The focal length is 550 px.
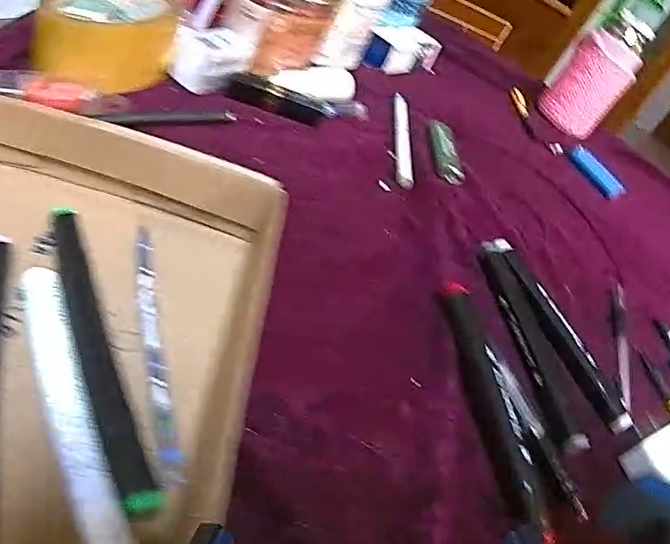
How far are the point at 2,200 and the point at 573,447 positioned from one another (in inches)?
12.80

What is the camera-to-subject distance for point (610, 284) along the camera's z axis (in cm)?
41.8

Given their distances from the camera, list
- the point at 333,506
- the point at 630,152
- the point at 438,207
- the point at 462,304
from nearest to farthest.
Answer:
the point at 333,506 < the point at 462,304 < the point at 438,207 < the point at 630,152

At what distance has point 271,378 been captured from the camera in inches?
9.07

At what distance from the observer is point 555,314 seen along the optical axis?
0.326m

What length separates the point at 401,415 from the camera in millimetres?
242

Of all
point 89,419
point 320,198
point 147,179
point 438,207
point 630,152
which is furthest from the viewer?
point 630,152

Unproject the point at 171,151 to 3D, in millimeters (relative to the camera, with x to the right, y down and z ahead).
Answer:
(-78, -60, 253)

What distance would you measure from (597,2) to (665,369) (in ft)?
3.637

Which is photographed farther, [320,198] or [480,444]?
[320,198]

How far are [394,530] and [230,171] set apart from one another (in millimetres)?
179

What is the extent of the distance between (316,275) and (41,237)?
0.142 m

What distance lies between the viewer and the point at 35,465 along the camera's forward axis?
159 mm

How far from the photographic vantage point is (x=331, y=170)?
1.191 ft

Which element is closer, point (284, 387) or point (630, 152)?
point (284, 387)

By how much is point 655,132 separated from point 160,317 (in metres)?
5.321

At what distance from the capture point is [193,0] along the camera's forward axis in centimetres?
42.3

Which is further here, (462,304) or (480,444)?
(462,304)

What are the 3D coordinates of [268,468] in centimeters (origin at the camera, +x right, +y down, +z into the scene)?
(-2.7, 7.5, 20.0)

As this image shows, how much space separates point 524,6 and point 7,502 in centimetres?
136.5

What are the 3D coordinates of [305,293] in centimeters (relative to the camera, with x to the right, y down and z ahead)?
(-1.5, 1.1, 27.5)

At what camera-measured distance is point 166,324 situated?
0.225 metres

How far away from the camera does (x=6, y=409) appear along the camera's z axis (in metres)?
0.168
